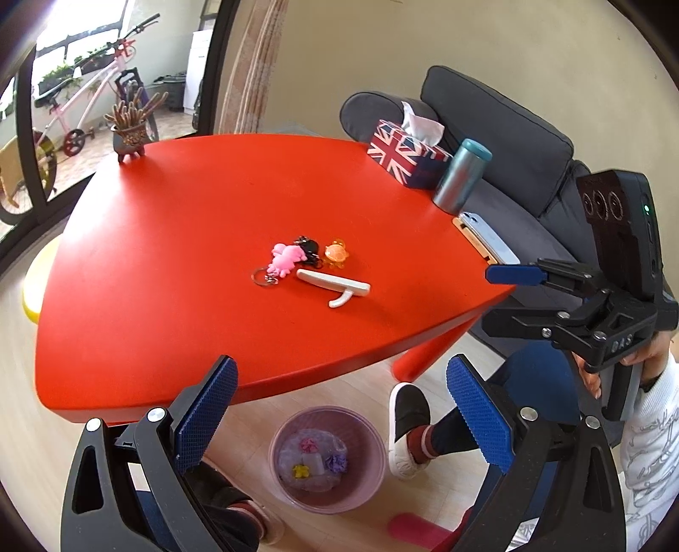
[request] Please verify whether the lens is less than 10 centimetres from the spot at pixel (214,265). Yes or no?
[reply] No.
